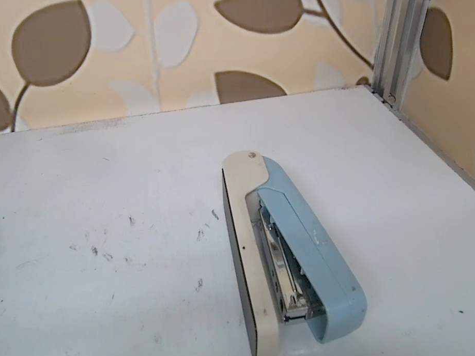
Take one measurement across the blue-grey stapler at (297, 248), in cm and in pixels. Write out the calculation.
Real size ≈ 6.2 cm
Edges: (234, 261), (332, 242)
Size in pixels = √((332 - 234)² + (261 - 242)²) = 100 px
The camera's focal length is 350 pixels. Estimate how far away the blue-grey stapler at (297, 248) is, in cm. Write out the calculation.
Distance from the camera = focal length · real size / size in pixels = 350 · 6.2 / 100 = 21.7 cm
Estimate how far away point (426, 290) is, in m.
0.23
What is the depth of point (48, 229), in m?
0.29
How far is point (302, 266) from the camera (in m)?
0.20
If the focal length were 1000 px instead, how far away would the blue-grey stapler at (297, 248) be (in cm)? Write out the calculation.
Distance from the camera = focal length · real size / size in pixels = 1000 · 6.2 / 100 = 62.0 cm
